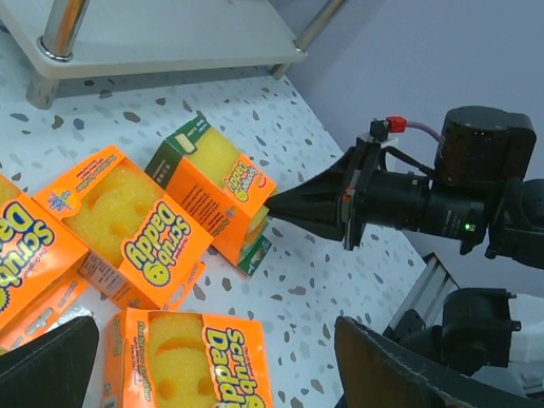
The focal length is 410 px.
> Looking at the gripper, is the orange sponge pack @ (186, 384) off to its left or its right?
Left
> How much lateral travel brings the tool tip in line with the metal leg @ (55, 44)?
Left: 146 mm
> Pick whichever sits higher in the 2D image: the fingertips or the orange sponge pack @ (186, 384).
The fingertips
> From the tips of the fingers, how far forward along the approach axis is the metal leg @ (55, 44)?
290 mm
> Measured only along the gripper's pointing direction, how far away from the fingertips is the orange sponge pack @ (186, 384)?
58 mm
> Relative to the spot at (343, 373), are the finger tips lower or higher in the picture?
Higher
